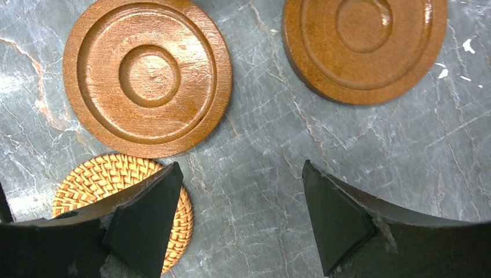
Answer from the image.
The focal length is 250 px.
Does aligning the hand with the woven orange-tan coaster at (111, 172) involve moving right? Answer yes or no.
no

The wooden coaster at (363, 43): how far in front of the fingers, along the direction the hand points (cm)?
7.7 cm

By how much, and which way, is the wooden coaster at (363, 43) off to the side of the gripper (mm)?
83 mm right

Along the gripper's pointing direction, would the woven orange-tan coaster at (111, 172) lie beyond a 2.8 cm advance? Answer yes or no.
no

